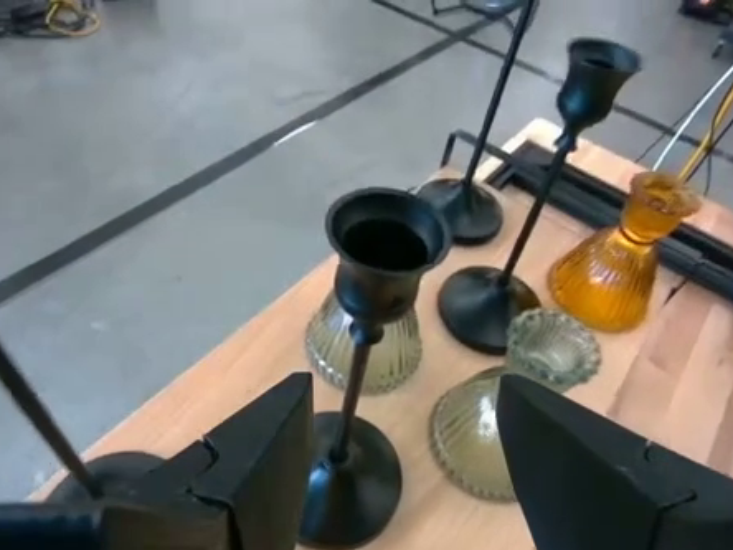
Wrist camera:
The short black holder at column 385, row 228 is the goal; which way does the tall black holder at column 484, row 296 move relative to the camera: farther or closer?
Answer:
closer
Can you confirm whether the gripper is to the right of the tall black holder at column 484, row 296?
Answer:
no
